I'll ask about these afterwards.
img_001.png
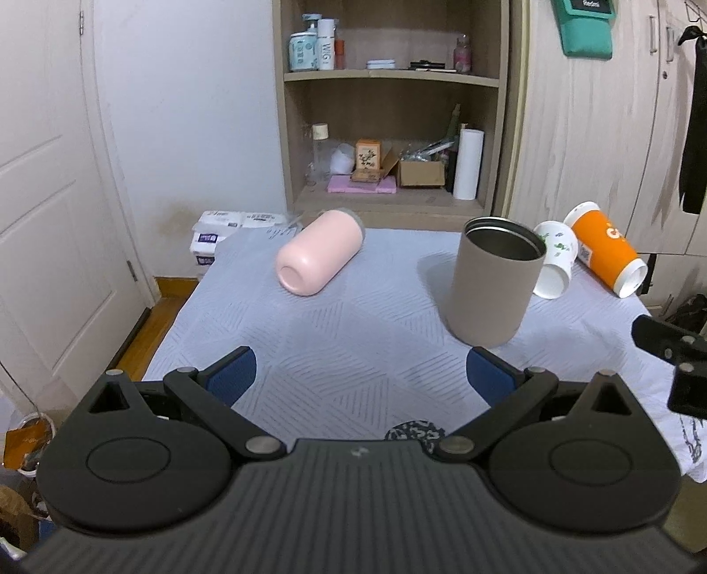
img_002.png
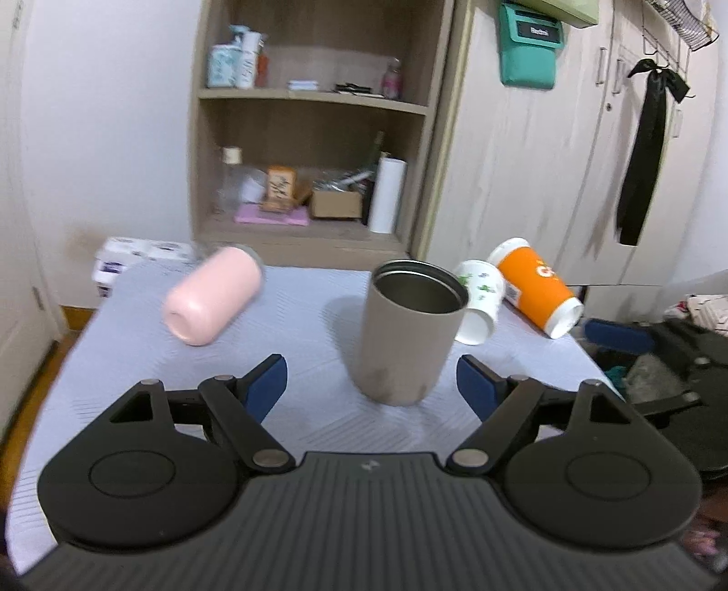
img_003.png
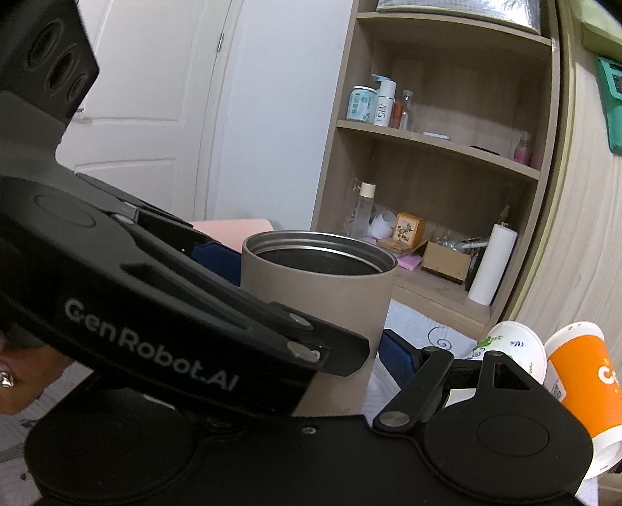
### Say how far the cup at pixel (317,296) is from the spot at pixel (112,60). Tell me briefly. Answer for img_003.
1242 mm

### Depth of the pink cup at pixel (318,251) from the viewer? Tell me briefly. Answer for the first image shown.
330 mm.

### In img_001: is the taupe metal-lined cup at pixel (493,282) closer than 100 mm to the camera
no

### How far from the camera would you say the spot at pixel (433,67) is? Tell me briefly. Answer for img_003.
Looks like 630 mm.

